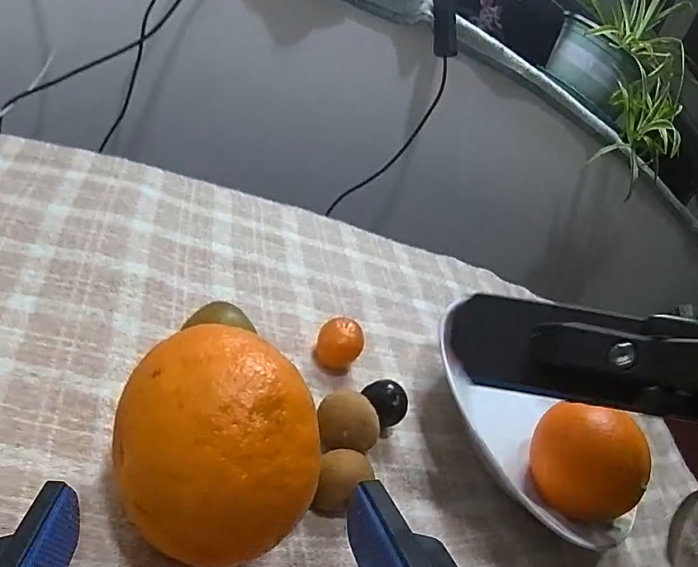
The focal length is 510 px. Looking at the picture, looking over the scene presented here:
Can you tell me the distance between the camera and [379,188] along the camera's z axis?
571 millimetres

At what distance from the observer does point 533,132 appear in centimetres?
56.2

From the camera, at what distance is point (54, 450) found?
0.146 metres

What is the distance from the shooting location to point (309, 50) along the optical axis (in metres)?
0.452

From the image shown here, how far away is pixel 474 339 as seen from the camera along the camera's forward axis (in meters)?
0.109

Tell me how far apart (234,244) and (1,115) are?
1.041 ft

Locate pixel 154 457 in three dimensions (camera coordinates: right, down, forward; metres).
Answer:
(-0.048, 0.043, 0.115)

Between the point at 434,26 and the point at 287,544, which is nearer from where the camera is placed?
the point at 287,544

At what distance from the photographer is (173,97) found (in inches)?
17.65

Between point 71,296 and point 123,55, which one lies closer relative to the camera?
point 71,296

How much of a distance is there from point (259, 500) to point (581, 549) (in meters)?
0.236

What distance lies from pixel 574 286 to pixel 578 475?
58.3cm

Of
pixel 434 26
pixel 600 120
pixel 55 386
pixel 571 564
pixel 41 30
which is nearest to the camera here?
pixel 55 386

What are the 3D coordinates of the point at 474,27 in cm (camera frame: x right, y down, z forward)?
(14.5, -26.5, 47.4)

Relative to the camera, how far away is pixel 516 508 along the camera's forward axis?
0.821 feet

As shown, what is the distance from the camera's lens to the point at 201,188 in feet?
1.093

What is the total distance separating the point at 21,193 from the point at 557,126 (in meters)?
0.562

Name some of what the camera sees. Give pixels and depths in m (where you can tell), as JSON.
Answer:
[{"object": "dark fruit", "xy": [386, 402], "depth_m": 0.234}, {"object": "tiny mandarin", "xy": [339, 344], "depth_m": 0.251}, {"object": "green fruit", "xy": [220, 315]}, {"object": "big orange", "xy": [216, 445], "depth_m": 0.114}]
